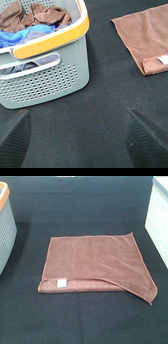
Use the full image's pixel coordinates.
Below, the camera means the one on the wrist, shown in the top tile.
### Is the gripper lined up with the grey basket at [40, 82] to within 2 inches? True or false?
false

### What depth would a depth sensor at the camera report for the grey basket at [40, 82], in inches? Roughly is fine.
14 inches

